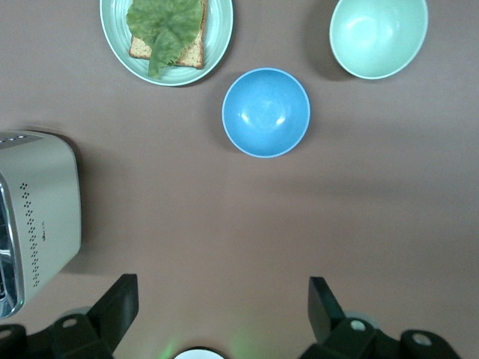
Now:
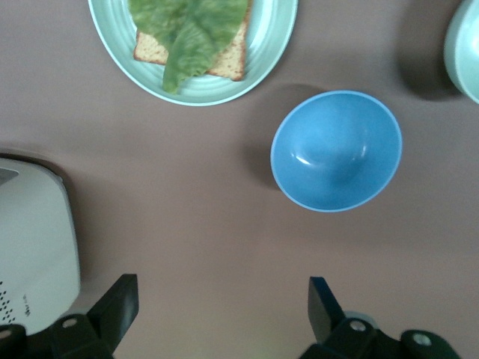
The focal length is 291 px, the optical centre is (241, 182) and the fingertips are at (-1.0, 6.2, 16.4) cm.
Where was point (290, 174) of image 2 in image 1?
[237, 130]
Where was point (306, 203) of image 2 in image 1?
[250, 151]
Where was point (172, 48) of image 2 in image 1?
[154, 45]
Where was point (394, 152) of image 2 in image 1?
[305, 111]
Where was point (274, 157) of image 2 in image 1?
[224, 117]
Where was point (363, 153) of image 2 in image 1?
[285, 113]
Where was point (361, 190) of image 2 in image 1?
[288, 140]
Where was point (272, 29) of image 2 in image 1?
[220, 34]
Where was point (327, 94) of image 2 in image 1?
[255, 70]
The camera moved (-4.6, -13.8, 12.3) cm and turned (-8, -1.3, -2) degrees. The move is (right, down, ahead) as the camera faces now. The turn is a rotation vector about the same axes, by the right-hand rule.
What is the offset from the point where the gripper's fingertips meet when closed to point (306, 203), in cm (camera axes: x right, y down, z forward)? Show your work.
Same point in image 1: (250, 151)
Lens distortion: small
Corrected for the turn = (250, 151) rotated by (8, 1.3, 2) degrees = (259, 109)
Parallax in y = 109 − 203 = -94 px
Pixels from centre = 109 − 182 = -73 px
Depth = (focal length × move down − pixels from centre × move ahead) / parallax = (291 × (-13.8) − (-73) × 12.3) / (-94) = (-4015.8 − (-897.9)) / (-94) = -3117.9 / (-94) = 33.2 cm
Right of the camera = (x − centre x) × depth / focal length = (306 − 241) × 33.2 / 291 = 7.4 cm
Down from the camera = (y − centre y) × depth / focal length = (203 − 182) × 33.2 / 291 = 2.4 cm
From the fingertips = (right, down, depth) − fingertips = (7.4, 2.4, 33.2) − (-1.0, 6.2, 16.4) = (8.4, -3.8, 16.8) cm
Between the fingers? no
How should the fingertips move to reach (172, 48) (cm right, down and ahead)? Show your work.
Same point in image 1: (154, 45)
Lens distortion: small
Corrected for the turn = (154, 45) rotated by (8, 1.3, 2) degrees = (160, -11)
Parallax in y = -11 − 48 = -59 px
Pixels from centre = -11 − 182 = -193 px
Depth = (focal length × move down − pixels from centre × move ahead) / parallax = (291 × (-13.8) − (-193) × 12.3) / (-59) = (-4015.8 − (-2373.9)) / (-59) = -1641.9 / (-59) = 27.8 cm
Right of the camera ≈ -6.7 cm
Down from the camera ≈ -13.0 cm
From the fingertips = (right, down, depth) − fingertips = (-6.7, -13.0, 27.8) − (-1.0, 6.2, 16.4) = (-5.7, -19.2, 11.4) cm
Between the fingers? no
